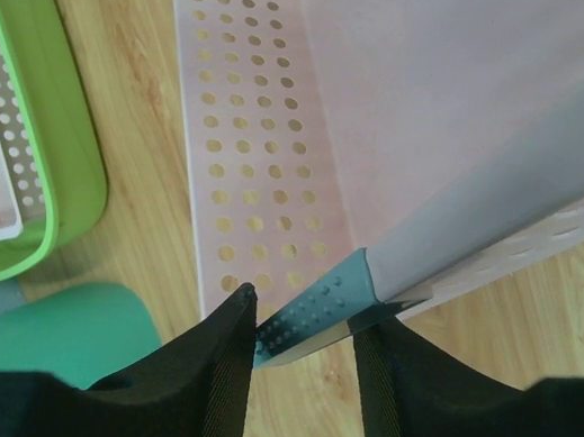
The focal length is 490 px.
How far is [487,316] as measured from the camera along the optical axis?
1.014 feet

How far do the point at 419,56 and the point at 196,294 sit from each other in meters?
0.322

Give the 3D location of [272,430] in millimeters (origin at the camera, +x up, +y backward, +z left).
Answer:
(-193, -435, 17)

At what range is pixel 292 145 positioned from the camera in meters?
0.238

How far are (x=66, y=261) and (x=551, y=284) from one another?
0.492 meters

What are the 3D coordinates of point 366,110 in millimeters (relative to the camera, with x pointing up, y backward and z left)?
(49, -222, -34)

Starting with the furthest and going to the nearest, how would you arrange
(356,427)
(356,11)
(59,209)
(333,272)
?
1. (59,209)
2. (356,427)
3. (356,11)
4. (333,272)

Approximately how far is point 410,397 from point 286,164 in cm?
17.4

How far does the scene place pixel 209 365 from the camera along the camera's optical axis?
8.4 cm

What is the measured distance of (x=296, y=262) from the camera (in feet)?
0.720

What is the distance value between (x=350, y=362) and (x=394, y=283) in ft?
1.014

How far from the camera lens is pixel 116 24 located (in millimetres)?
438

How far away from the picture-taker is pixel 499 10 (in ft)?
0.548

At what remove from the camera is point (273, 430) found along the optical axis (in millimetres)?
435

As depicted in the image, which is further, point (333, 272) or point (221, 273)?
point (221, 273)

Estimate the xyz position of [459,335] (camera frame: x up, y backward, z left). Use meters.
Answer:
(-0.079, -0.322, -0.113)

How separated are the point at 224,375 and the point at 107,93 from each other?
43.0cm

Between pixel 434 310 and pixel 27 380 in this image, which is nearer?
pixel 27 380

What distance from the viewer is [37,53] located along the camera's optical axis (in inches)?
16.90

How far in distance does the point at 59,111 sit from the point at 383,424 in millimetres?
436

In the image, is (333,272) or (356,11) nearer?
(333,272)

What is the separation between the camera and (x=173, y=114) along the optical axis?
0.423 m

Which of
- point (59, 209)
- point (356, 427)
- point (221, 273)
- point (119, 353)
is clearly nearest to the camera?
point (221, 273)
